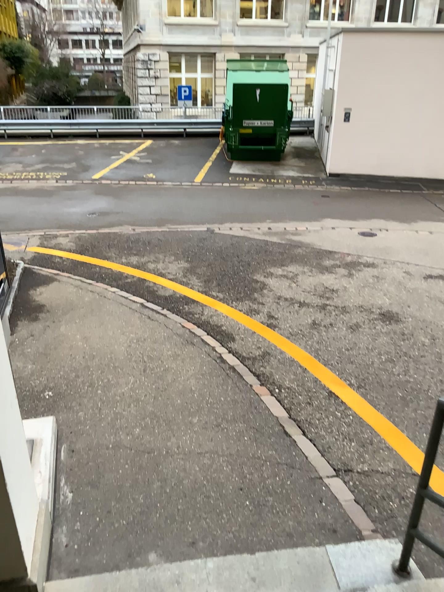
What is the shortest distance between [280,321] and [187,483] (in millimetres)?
2313

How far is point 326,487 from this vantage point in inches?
113

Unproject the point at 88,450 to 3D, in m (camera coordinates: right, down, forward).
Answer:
(-0.84, 1.02, 3.11)

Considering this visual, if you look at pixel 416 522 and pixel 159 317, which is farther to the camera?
pixel 159 317

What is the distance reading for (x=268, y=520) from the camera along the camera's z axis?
264 cm

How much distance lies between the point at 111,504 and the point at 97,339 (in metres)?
1.94

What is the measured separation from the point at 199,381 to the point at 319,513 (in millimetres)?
1491

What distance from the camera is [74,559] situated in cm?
240

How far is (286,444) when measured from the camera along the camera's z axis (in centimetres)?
322

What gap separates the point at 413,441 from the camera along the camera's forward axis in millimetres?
3301

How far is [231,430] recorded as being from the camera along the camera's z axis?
3342mm

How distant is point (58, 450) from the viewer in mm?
3062

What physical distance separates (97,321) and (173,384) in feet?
4.34

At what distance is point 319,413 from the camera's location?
3555mm

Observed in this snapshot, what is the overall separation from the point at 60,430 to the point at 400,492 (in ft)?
7.04

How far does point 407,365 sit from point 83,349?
2788 mm

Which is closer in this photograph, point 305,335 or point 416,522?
point 416,522

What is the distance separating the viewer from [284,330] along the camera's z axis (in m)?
4.74

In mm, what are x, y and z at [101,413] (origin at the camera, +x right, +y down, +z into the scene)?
(-839, 874, 3459)

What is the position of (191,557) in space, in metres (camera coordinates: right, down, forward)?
(-0.14, 1.32, 2.43)
